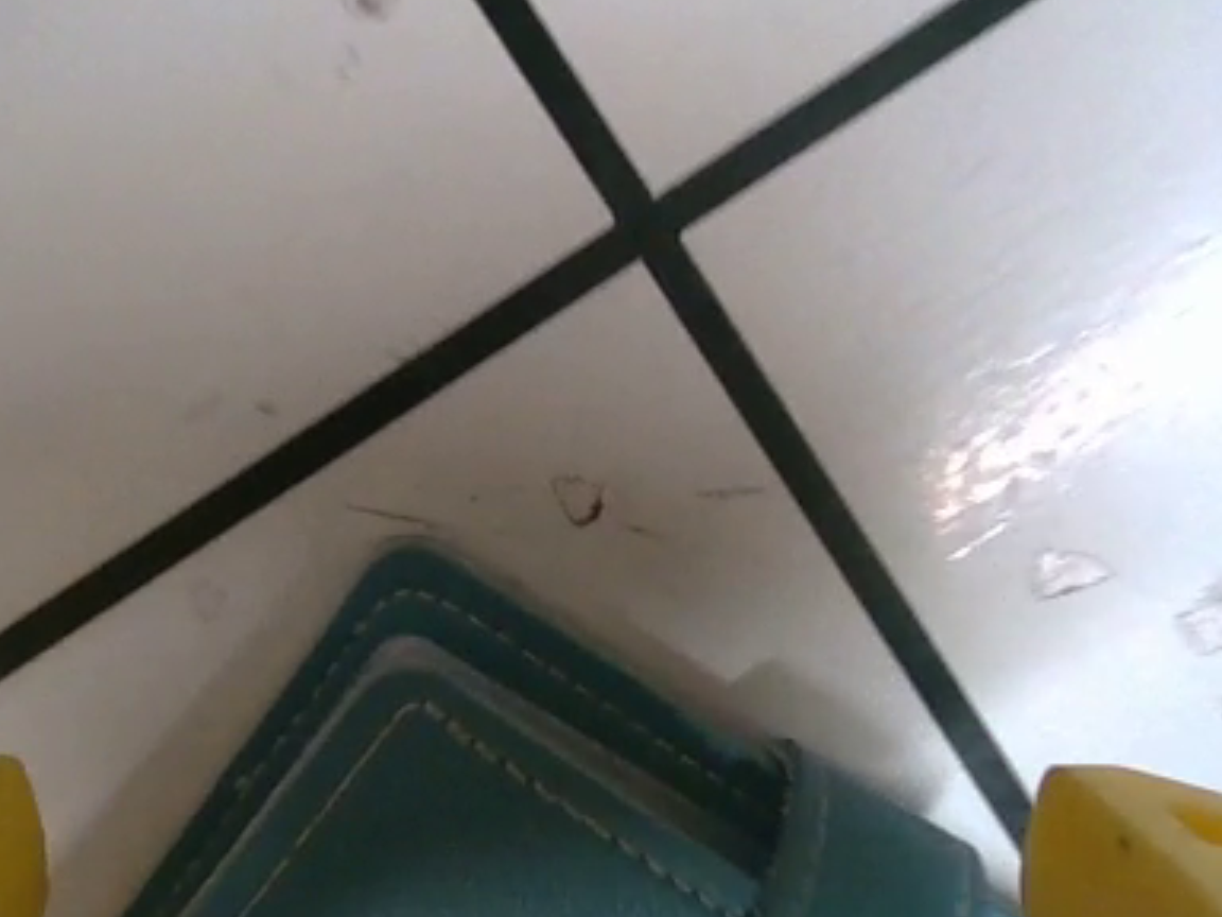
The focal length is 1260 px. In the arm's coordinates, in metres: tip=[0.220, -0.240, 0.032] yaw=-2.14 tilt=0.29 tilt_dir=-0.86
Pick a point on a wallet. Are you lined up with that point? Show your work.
Wallet: at (491, 880)
Going straight down, the gripper lands at: (519, 735)
Offset right in the image ~ -0.002 m
Offset up in the image ~ -0.013 m
Image right, in the arm's axes = (cos(yaw), sin(yaw)) = (cos(-2.14), sin(-2.14)) = (-0.539, -0.842)
Image up, in the arm's axes = (-sin(yaw), cos(yaw)) = (0.842, -0.539)
Move = offset right * image right + offset up * image up = -0.002 * (-0.539, -0.842) + (-0.013) * (0.842, -0.539) = (-0.010, 0.009) m
New position = tip + move = (0.220, -0.240) + (-0.010, 0.009) = (0.210, -0.231) m
Distance to move = sqrt((-0.010)**2 + 0.009**2) = 0.013 m
Lined up (within 0.02 m)? 0.013 < 0.02, so yes
